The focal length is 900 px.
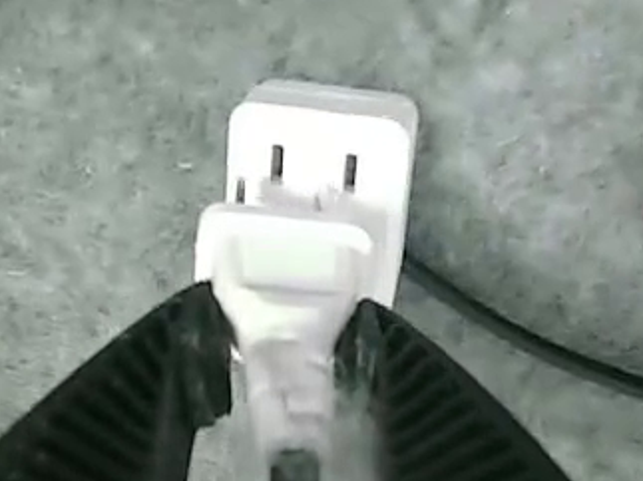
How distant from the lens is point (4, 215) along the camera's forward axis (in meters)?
0.180

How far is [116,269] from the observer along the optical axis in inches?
7.23

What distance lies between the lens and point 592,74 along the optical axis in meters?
0.145

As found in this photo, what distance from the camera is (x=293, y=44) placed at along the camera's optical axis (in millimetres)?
151

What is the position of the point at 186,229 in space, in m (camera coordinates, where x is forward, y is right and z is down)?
(0.175, -0.026, -0.002)

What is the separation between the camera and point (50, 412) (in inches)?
4.01

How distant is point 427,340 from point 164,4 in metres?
0.074

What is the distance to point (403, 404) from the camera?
0.108 meters

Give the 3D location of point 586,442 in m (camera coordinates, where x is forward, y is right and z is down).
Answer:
(0.190, 0.055, 0.042)

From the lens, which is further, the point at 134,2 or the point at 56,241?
the point at 56,241

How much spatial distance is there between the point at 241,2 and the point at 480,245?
0.062 m

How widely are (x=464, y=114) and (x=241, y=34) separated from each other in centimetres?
4.1

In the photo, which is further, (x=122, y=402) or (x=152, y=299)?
(x=152, y=299)

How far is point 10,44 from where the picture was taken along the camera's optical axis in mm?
159

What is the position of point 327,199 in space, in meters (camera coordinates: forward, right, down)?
(0.137, 0.001, -0.006)

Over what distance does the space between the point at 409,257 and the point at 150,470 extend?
0.083 m

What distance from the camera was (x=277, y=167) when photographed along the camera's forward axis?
0.454ft

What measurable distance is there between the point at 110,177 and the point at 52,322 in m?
0.041

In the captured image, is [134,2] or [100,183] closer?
[134,2]

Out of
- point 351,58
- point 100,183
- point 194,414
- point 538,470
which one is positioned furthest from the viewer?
point 100,183

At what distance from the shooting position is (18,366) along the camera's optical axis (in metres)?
0.203

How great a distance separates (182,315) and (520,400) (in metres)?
0.091

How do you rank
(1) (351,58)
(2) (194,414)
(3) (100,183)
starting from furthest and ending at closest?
1. (3) (100,183)
2. (1) (351,58)
3. (2) (194,414)
